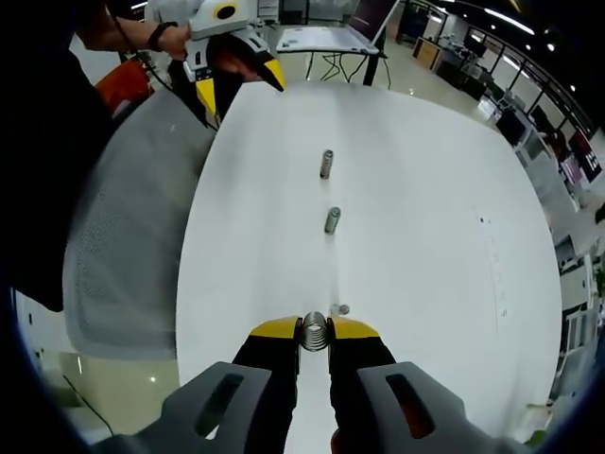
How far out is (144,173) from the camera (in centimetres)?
23.6

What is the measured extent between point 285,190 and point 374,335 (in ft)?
0.88

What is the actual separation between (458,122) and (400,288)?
664mm

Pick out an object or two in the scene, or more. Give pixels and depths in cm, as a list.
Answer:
- spring (314, 331): 10.7 cm

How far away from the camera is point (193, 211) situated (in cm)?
29.2

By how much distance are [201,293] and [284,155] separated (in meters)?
0.27

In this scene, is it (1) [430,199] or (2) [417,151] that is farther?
(2) [417,151]

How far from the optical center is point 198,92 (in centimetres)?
15.5

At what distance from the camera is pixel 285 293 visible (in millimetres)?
252

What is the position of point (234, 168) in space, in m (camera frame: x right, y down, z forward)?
(-0.135, -0.112, 0.330)

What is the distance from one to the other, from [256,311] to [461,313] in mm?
327

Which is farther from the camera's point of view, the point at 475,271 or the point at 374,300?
the point at 475,271

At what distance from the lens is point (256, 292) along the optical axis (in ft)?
0.82

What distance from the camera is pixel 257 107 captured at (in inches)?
16.28

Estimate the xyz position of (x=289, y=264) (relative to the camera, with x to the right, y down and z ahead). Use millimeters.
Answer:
(-28, 45, 268)

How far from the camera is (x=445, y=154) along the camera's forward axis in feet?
1.29

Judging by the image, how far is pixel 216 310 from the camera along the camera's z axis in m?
0.23

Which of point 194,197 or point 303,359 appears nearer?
point 303,359
